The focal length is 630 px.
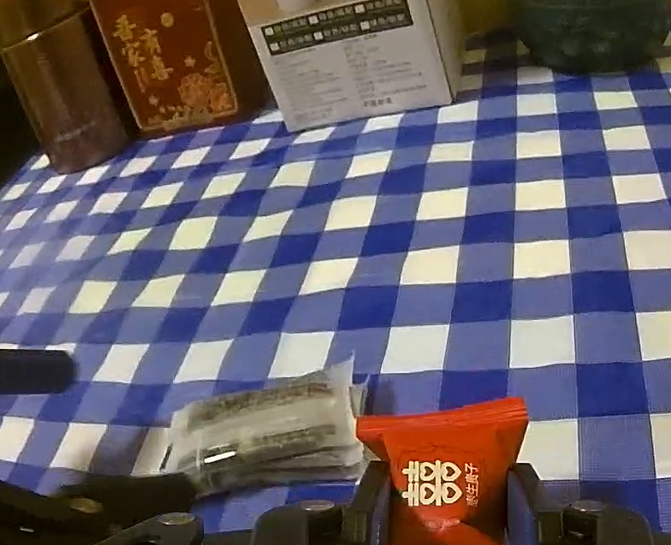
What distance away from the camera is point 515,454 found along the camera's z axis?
0.455 ft

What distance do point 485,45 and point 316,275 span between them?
0.296 meters

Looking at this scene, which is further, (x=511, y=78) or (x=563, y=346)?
(x=511, y=78)

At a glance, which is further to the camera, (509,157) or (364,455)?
(509,157)

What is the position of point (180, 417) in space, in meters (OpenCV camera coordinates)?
(-0.068, 0.061, 0.266)

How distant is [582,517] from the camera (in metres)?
0.090

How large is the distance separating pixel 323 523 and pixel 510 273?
0.713 ft

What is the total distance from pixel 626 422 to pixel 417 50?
305mm

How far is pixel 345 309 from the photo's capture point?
0.309m

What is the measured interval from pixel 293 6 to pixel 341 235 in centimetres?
18.3

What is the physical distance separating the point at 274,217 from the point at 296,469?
0.198 metres

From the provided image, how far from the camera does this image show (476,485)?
0.128 meters

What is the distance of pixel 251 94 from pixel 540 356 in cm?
37.8

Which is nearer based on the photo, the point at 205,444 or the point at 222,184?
the point at 205,444

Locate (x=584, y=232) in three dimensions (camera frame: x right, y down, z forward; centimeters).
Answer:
(12.2, -2.1, 30.0)

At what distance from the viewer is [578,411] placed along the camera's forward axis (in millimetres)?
222

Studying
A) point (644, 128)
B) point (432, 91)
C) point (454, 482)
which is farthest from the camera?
point (432, 91)

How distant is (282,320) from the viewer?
317mm

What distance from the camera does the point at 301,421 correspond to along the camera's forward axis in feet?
0.770

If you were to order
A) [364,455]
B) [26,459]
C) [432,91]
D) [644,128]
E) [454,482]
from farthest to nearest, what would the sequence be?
[432,91] > [644,128] > [26,459] > [364,455] > [454,482]

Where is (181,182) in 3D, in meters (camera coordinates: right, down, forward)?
(-0.118, -0.068, 0.477)

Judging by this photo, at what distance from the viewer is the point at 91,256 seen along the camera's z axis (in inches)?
16.99

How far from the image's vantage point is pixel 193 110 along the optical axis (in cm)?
53.4
